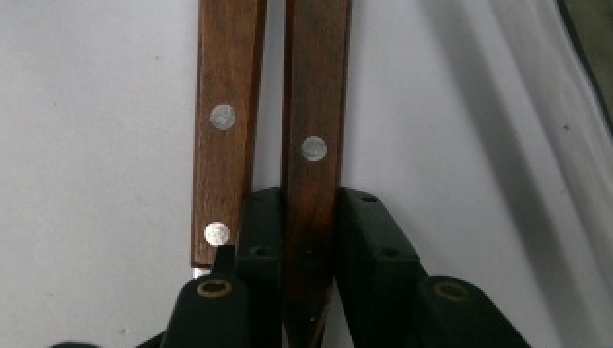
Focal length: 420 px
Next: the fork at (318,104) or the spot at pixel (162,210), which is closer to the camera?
the fork at (318,104)
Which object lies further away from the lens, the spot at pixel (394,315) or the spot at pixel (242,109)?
the spot at pixel (242,109)
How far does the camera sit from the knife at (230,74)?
roughly 9.3 centimeters
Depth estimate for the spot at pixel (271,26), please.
roughly 10.1 centimeters
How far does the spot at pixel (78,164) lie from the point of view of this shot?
roughly 10.2 centimeters
